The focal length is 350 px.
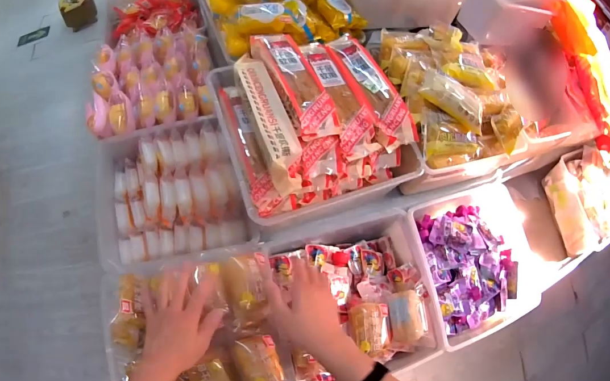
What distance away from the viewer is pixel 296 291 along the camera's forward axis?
47.2cm

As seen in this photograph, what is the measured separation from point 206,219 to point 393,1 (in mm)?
597

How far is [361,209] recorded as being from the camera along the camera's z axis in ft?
2.22

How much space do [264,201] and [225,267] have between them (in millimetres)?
122

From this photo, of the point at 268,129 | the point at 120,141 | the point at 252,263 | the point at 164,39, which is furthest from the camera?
the point at 164,39

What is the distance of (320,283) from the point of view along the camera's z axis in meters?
0.50

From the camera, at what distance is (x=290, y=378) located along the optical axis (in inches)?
20.87

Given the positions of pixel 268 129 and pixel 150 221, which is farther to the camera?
pixel 150 221

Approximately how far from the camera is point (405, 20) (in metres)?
0.69

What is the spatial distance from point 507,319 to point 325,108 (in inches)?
25.01

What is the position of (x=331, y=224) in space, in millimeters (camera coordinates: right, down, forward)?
(51, 65, 672)

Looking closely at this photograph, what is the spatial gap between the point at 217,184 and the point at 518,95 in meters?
0.81

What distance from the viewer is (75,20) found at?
179.1 centimetres

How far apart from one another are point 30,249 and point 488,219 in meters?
1.86

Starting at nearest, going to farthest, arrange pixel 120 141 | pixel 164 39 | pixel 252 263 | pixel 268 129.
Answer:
pixel 268 129 → pixel 252 263 → pixel 120 141 → pixel 164 39

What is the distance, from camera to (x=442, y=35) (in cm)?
62.3

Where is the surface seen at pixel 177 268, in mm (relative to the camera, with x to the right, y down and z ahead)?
(-194, 123, 508)

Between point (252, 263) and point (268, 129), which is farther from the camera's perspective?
point (252, 263)

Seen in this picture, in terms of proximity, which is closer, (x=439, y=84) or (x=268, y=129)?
(x=268, y=129)

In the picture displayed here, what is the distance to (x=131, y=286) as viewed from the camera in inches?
19.66

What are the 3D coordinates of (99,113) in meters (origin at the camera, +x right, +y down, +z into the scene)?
(-0.421, -0.162, 0.622)

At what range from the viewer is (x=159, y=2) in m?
0.93

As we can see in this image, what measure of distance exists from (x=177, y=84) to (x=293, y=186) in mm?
397
